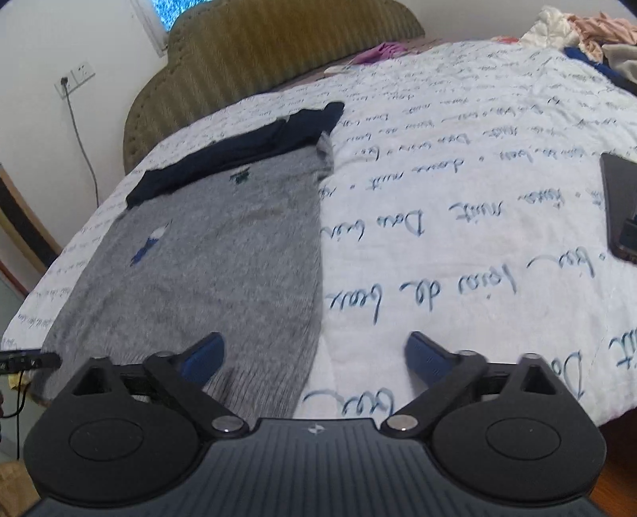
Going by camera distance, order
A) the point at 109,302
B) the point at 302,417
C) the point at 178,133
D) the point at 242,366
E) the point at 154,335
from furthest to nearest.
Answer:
the point at 178,133, the point at 109,302, the point at 154,335, the point at 242,366, the point at 302,417

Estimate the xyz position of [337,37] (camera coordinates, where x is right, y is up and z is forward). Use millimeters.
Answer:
(119, 1238, 1254)

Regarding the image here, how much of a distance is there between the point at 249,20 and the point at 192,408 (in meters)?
1.48

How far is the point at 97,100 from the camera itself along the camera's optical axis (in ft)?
2.63

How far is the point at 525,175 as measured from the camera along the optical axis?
195 mm

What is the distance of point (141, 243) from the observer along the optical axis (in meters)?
0.35

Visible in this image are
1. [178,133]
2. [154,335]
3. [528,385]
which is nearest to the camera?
[528,385]

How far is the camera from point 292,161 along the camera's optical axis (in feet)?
1.15

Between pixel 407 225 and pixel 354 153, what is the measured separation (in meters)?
0.15

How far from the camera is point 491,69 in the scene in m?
0.42

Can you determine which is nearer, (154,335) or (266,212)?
(154,335)

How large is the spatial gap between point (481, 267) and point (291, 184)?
0.20 metres

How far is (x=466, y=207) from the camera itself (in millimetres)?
196

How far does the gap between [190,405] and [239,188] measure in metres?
0.32

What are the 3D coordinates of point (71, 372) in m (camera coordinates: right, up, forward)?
(-0.249, -0.109, 0.213)

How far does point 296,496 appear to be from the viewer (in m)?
0.04

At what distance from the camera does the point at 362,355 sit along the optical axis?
151 mm

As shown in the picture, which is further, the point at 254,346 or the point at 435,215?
the point at 435,215

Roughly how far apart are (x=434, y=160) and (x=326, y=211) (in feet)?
0.38

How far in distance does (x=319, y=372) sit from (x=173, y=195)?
40.0 centimetres

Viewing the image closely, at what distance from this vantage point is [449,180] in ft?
0.73

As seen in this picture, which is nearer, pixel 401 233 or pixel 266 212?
pixel 401 233

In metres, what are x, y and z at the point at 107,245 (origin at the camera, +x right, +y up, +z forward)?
(-0.335, 0.034, 0.397)
